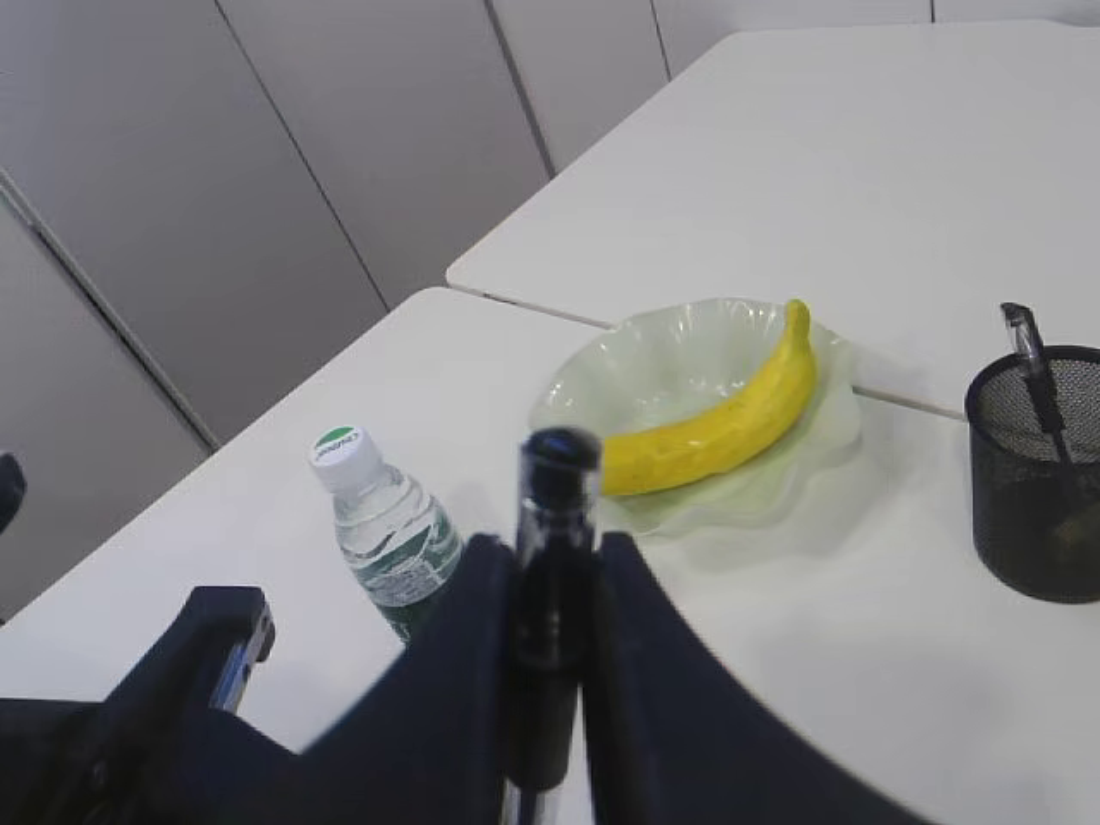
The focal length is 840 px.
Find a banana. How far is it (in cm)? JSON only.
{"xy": [678, 454], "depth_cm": 54.8}
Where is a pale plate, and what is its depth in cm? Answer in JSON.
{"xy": [666, 365], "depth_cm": 63.8}
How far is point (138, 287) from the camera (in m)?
1.21
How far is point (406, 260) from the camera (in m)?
1.58
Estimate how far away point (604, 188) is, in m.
0.97
